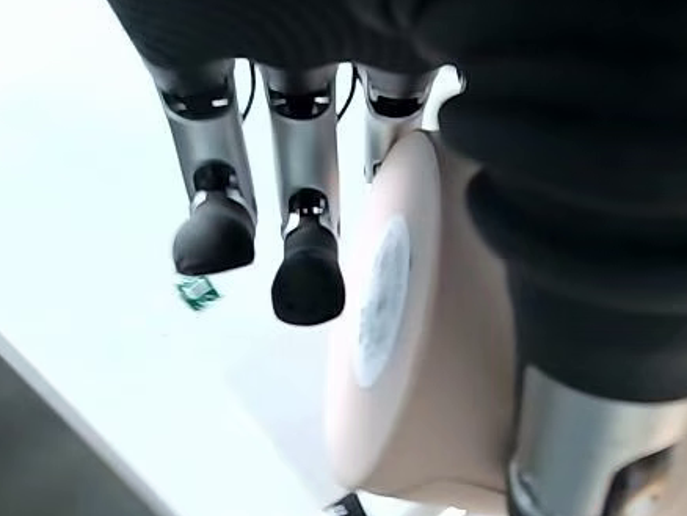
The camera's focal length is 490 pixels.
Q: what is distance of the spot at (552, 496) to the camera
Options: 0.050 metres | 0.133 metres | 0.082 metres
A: 0.082 metres
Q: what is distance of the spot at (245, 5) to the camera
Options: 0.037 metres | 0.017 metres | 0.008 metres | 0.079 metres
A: 0.079 metres
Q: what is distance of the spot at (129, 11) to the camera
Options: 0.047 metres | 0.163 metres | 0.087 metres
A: 0.087 metres
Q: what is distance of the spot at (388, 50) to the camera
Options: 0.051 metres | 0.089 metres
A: 0.089 metres
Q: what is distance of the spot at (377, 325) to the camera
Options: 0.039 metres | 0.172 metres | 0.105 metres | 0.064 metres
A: 0.105 metres
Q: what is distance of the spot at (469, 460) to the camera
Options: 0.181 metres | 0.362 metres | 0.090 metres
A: 0.090 metres
